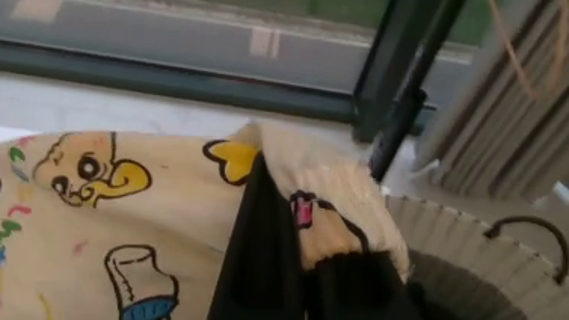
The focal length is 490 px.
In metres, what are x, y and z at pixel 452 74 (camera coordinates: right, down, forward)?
(0.515, -0.263, 1.573)

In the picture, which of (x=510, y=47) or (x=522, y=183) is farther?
(x=522, y=183)

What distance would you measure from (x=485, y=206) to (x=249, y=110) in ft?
2.627

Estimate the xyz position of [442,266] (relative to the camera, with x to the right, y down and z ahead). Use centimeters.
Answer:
(33.2, 22.6, 106.1)

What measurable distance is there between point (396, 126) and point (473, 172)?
914mm

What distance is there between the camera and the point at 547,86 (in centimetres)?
130.0

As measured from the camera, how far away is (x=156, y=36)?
1520 mm

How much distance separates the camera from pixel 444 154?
1551 millimetres

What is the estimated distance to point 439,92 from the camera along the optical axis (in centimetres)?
162.9

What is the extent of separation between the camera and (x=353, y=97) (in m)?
1.678

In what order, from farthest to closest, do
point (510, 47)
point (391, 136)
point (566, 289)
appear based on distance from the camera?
point (510, 47) > point (566, 289) > point (391, 136)

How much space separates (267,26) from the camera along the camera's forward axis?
1488mm

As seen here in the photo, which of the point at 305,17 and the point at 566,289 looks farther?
the point at 305,17

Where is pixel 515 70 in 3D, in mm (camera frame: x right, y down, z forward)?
(574, -224, 1278)

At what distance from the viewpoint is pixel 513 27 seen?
1.220 m

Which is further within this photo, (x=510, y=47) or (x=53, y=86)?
(x=53, y=86)

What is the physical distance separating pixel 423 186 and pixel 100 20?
1.125 metres

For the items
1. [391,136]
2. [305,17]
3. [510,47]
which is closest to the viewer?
[391,136]

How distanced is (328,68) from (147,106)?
0.593 metres

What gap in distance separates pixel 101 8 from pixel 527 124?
1.259 m

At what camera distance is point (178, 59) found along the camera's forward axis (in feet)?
5.206

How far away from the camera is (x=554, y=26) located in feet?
3.926

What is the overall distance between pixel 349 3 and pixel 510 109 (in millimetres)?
525
